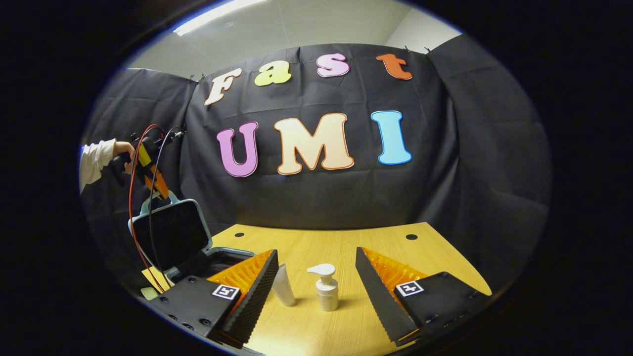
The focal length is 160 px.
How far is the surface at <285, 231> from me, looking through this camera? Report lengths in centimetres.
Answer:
approx. 81.3 cm
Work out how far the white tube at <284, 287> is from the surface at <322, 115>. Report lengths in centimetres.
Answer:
approx. 79.8 cm
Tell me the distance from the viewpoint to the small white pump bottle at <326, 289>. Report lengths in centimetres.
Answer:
approx. 24.4 cm
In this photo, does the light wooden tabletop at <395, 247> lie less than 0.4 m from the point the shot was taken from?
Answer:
no
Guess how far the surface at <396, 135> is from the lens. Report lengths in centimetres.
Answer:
approx. 67.5 cm
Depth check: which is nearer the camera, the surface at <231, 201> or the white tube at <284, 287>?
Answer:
the white tube at <284, 287>
